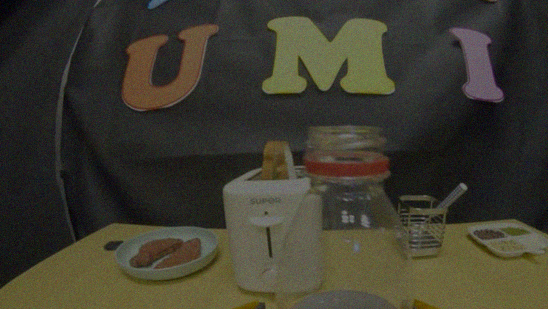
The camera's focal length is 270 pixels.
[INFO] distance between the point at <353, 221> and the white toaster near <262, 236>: 23.8 centimetres.
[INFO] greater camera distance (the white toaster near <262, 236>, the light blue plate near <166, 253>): The light blue plate.
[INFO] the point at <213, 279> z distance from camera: 37.7 centimetres.
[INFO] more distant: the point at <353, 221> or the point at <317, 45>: The point at <317, 45>.
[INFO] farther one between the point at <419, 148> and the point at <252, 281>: The point at <419, 148>.
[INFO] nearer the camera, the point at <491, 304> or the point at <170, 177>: The point at <491, 304>.
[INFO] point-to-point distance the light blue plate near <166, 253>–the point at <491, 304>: 55.3 centimetres.
